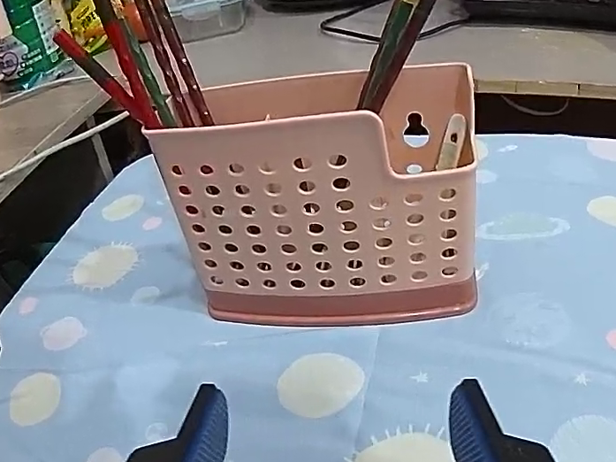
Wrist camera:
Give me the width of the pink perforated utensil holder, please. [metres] approximately 0.179 meters
